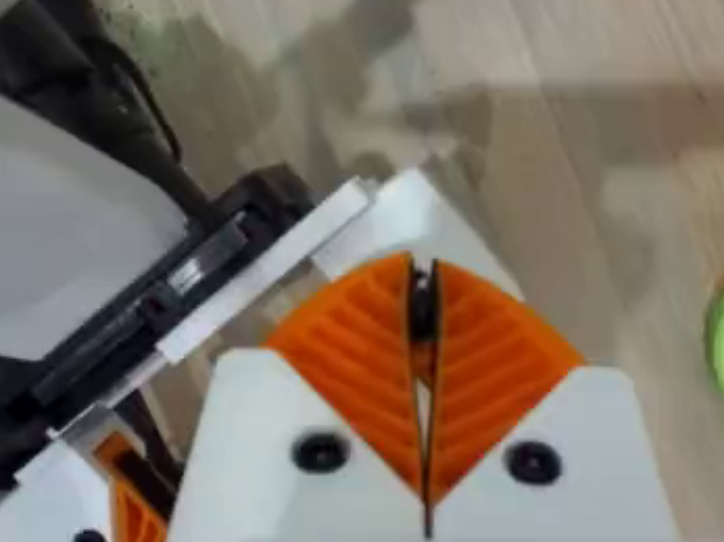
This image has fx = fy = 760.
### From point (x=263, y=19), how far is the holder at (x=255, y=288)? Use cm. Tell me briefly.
Point (x=263, y=19) and the holder at (x=255, y=288) are 22.3 centimeters apart.

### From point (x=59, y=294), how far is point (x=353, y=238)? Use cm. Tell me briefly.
Point (x=59, y=294) and point (x=353, y=238) are 7.9 centimeters apart.

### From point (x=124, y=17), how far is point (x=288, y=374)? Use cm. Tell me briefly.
Point (x=124, y=17) and point (x=288, y=374) are 32.5 centimeters apart.

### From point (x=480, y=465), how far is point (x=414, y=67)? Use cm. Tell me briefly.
Point (x=480, y=465) and point (x=414, y=67) are 29.8 centimeters apart.

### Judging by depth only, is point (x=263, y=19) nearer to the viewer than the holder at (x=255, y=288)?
No

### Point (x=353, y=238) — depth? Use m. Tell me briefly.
The estimated depth of point (x=353, y=238) from the camera is 0.217 meters.

